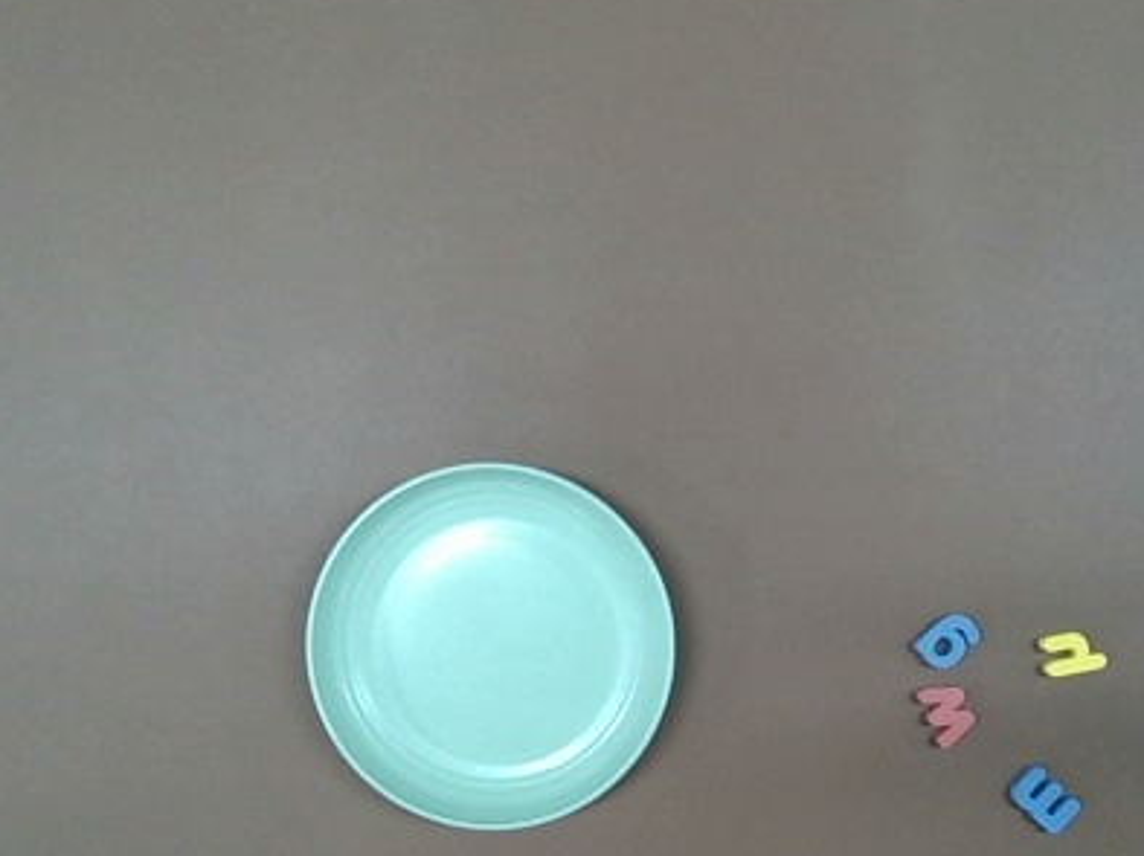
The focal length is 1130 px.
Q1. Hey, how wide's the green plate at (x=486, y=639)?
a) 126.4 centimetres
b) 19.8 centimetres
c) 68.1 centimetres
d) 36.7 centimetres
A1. b) 19.8 centimetres

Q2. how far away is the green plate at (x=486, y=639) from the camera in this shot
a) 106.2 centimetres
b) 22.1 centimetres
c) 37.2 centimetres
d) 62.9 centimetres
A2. d) 62.9 centimetres

